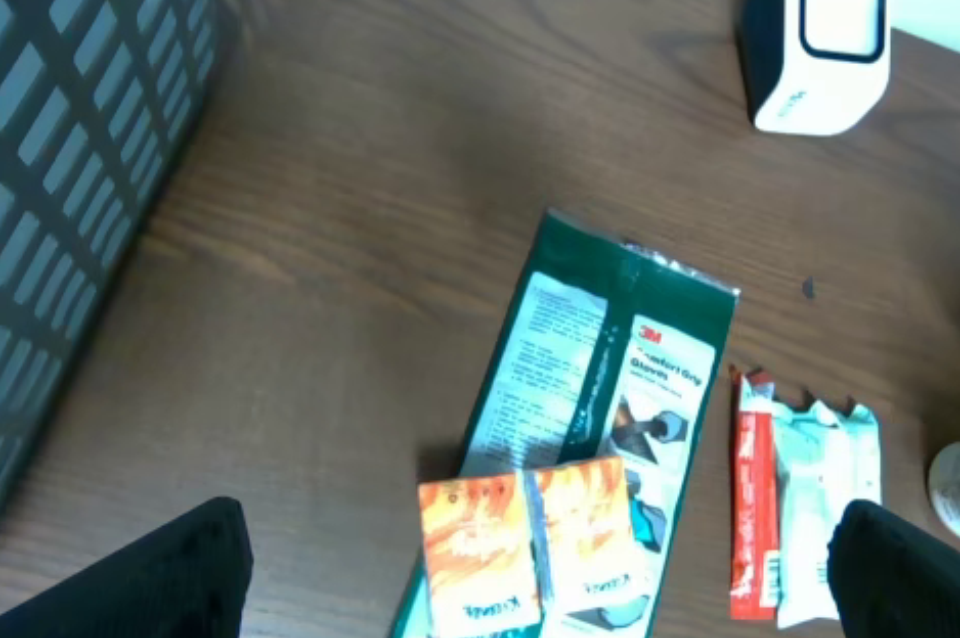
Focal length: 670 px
<question>Would a line sliding down from the top of the photo reach the green packet @ <596, 389> before the red packet @ <756, 567>?
a: yes b: no</question>
<answer>a</answer>
<question>Trimming the picture from its left side, which would disappear sooner: the red packet @ <756, 567> or the green packet @ <596, 389>?
a: the red packet b: the green packet</question>
<answer>b</answer>
<question>If the green packet @ <596, 389> drifted to the right in the image and the red packet @ <756, 567> didn't move, would the two get closer horizontally?
a: yes b: no</question>
<answer>a</answer>
